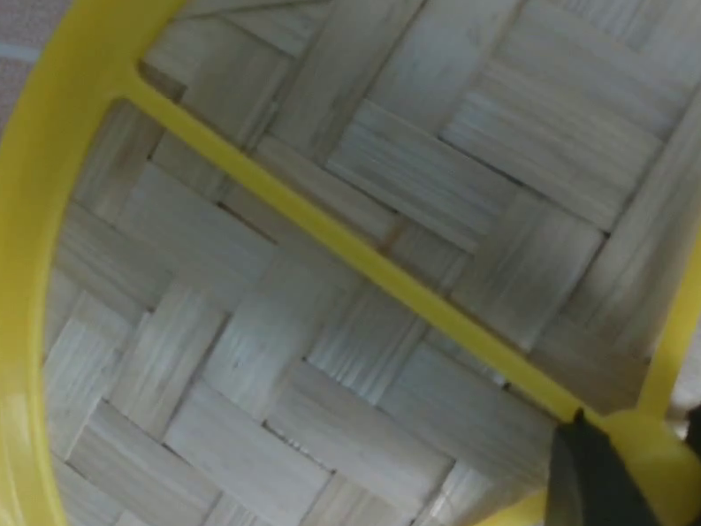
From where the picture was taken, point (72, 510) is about 16.2 cm away.
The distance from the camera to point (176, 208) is 15.5 cm.
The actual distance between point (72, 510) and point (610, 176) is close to 12.4 cm.
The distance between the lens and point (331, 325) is 15.1 cm.
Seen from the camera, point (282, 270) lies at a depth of 15.2 cm.
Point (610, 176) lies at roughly 14.7 cm from the camera.
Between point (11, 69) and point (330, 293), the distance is 8.9 cm.
